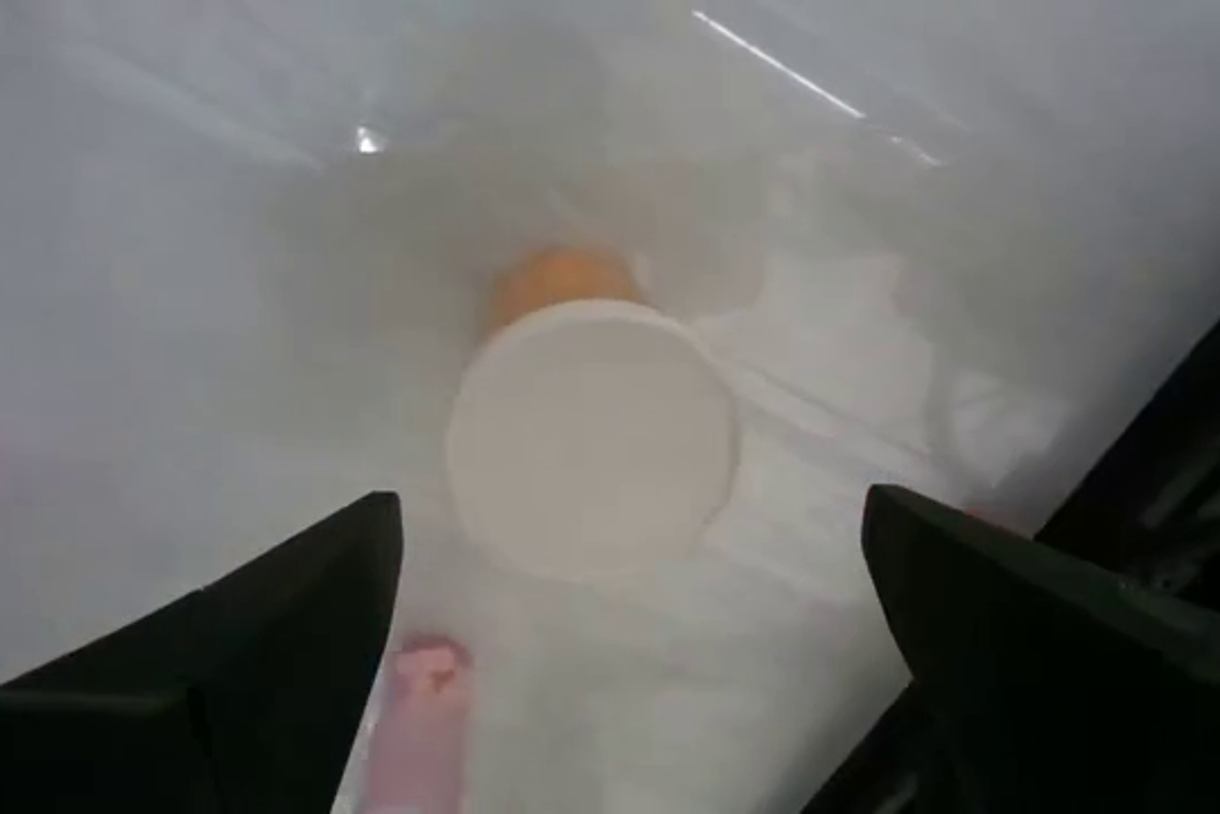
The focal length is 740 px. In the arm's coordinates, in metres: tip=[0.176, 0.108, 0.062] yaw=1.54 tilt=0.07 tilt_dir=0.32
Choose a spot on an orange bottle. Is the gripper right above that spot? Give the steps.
Orange bottle: at (593, 435)
Spot straight below the gripper: (650, 508)
Error right in the picture ≈ -0.008 m
Error up in the picture ≈ 0.013 m
Picture right, in the arm's axes = (cos(yaw), sin(yaw)) = (cos(1.54), sin(1.54)) = (0.031, 1.000)
Picture up, in the arm's axes = (-sin(yaw), cos(yaw)) = (-1.000, 0.031)
Move = error right · picture right + error up · picture up = -0.008 · (0.031, 1.000) + 0.013 · (-1.000, 0.031) = (-0.013, -0.008) m
Goal = tip + move = (0.176, 0.108) + (-0.013, -0.008) = (0.163, 0.100) m
Length of the move = √((-0.013)² + (-0.008)²) = 0.015 m
Lined up (within 0.02 m)? 0.015 < 0.02, so yes
